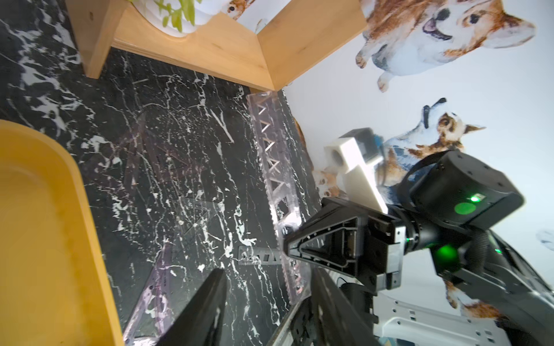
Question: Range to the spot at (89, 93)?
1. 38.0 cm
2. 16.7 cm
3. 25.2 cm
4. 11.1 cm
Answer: 3

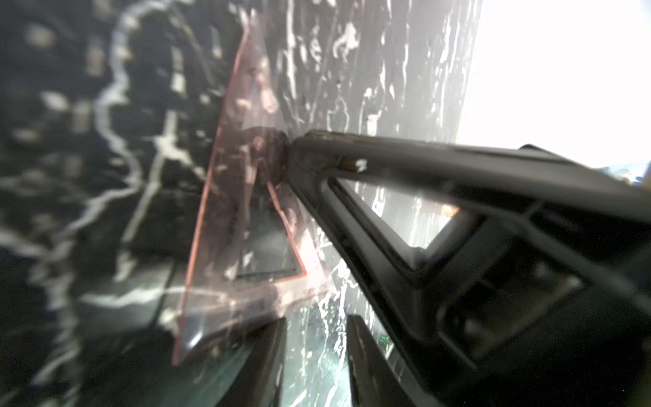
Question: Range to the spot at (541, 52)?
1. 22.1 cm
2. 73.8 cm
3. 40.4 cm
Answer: 3

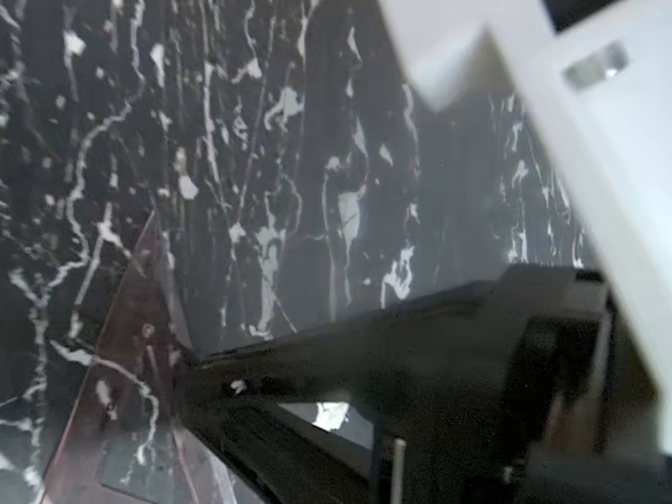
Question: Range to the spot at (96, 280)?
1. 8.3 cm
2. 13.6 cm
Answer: 2

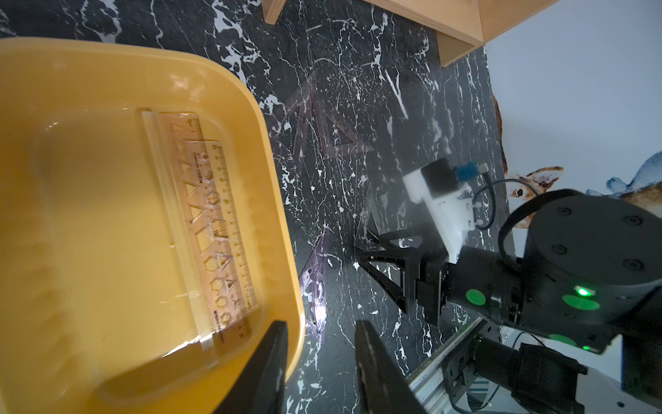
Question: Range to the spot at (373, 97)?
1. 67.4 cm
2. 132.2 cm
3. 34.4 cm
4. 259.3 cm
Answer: 3

